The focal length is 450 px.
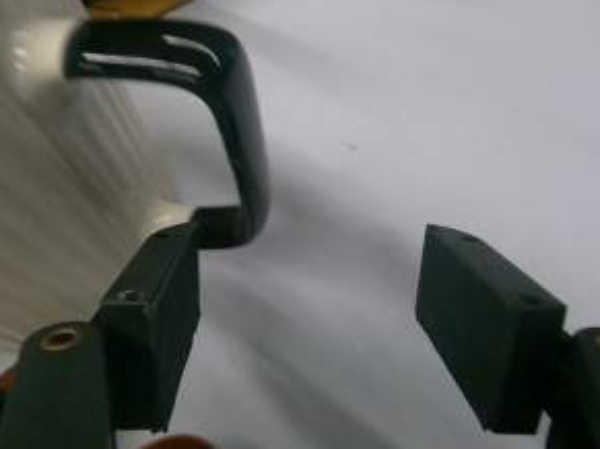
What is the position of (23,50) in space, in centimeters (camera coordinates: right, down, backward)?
(-5.0, -3.1, -7.6)

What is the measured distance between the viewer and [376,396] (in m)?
0.117

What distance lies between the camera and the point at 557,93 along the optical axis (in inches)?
6.41

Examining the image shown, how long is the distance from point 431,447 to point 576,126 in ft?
0.374

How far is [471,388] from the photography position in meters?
0.082

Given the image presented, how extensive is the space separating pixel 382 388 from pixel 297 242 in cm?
4.9

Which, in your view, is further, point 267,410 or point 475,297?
point 267,410

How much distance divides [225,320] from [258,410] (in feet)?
0.089

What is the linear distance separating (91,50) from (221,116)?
0.95 inches

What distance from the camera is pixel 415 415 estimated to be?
11.5 centimetres

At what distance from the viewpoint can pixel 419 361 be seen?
121 millimetres

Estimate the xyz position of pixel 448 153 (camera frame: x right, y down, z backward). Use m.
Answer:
(0.049, -0.024, -0.154)

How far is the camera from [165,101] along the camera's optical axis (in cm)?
17.9

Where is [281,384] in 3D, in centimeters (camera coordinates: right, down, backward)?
(-0.5, 4.3, -12.0)

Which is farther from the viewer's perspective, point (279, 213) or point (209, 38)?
point (279, 213)

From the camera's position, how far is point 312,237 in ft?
0.466

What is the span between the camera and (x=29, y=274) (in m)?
0.109

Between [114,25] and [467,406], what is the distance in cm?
11.5

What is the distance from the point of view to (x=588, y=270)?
13.0 centimetres

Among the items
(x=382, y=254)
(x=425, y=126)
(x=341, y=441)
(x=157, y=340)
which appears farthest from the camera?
(x=425, y=126)

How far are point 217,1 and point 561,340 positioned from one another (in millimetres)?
202

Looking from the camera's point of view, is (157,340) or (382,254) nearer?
(157,340)

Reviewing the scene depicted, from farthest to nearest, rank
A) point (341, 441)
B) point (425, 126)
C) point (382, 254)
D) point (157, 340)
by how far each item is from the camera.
point (425, 126) → point (382, 254) → point (341, 441) → point (157, 340)
